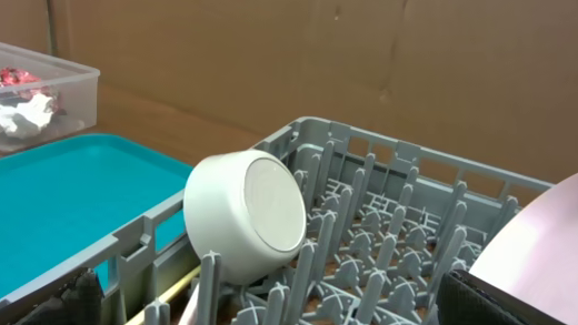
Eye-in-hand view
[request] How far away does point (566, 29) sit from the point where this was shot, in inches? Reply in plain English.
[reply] Looks like 18.6 in.
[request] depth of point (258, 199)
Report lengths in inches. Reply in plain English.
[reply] Looks like 11.2 in.
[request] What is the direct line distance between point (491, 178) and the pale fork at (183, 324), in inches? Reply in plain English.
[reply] ~15.5 in
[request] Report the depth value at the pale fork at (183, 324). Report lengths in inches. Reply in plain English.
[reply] 10.1 in.
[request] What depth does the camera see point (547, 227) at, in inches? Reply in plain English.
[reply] 11.5 in from the camera.
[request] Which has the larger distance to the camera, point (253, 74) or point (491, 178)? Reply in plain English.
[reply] Point (253, 74) is further.
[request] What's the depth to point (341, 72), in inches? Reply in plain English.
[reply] It's roughly 23.9 in from the lens.
